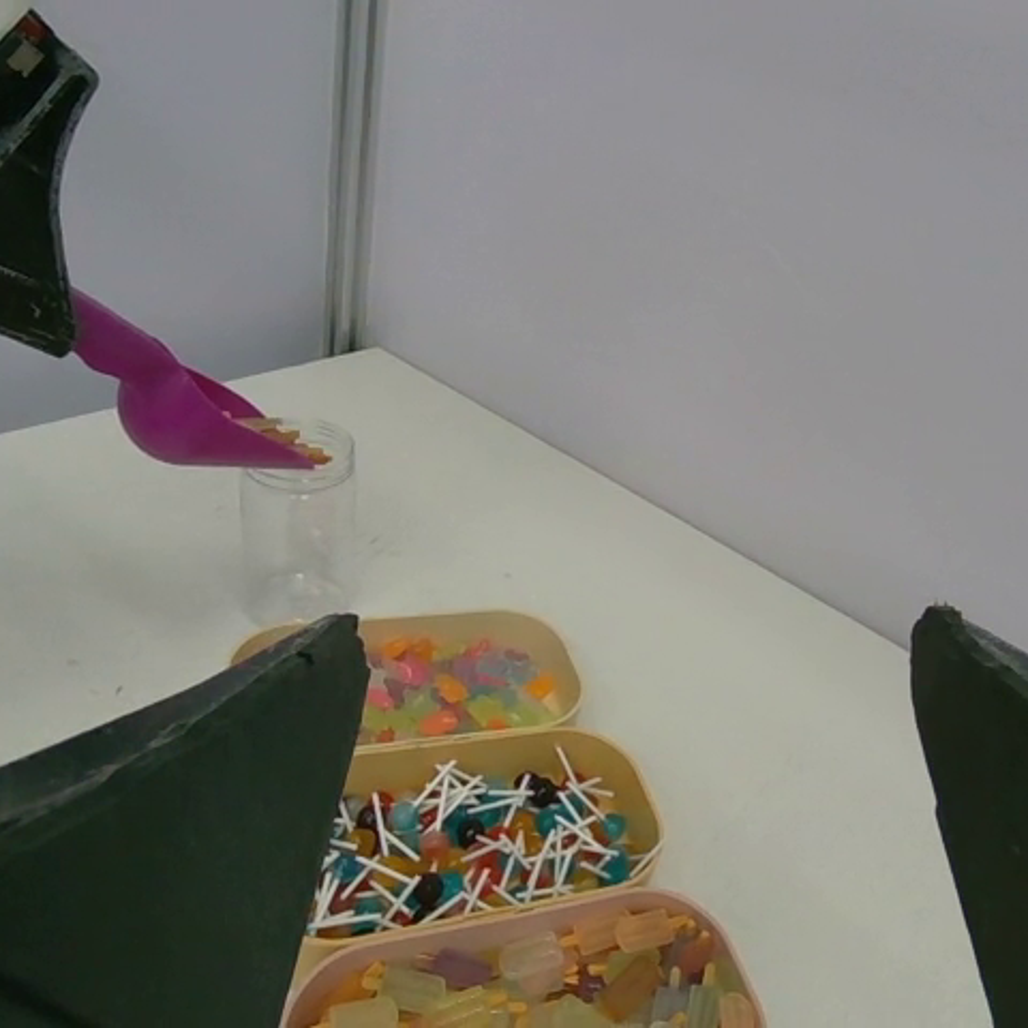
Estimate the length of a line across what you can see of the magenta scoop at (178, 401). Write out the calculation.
Real size ≈ 4.5 cm
Endpoints: (145, 450), (198, 372)
Apparent size = √((198 − 145)² + (450 − 372)²) = 94 px
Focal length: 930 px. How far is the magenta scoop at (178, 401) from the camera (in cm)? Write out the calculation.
Depth = focal length × real size ÷ apparent size = 930 × 4.5 ÷ 94 = 44.5 cm
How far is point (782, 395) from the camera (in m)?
0.705
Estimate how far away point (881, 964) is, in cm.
46.8
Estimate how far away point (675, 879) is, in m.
0.486
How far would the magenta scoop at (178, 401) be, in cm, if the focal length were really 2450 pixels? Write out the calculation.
Depth = focal length × real size ÷ apparent size = 2450 × 4.5 ÷ 94 = 117.3 cm
